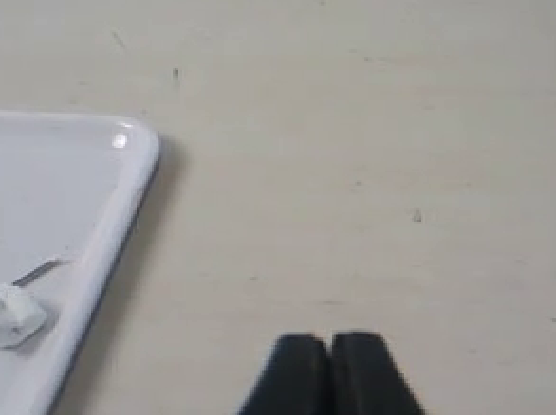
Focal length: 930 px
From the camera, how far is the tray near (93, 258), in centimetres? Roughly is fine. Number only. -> 40
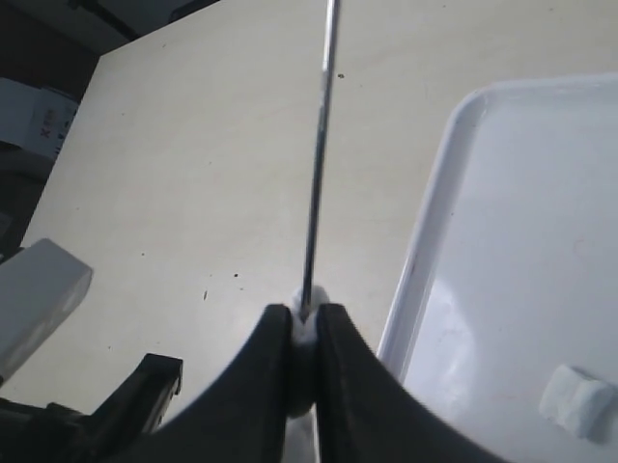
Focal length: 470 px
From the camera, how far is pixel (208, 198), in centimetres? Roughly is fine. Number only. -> 52
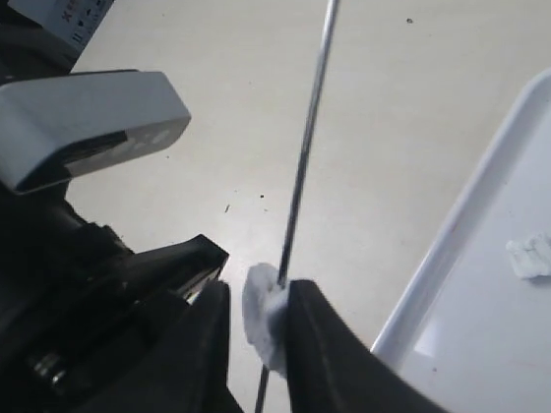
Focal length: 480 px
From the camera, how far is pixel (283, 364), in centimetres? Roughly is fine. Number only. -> 13
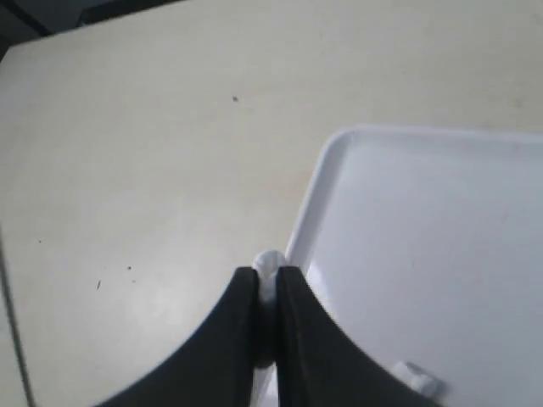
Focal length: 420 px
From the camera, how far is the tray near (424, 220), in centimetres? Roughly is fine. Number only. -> 29
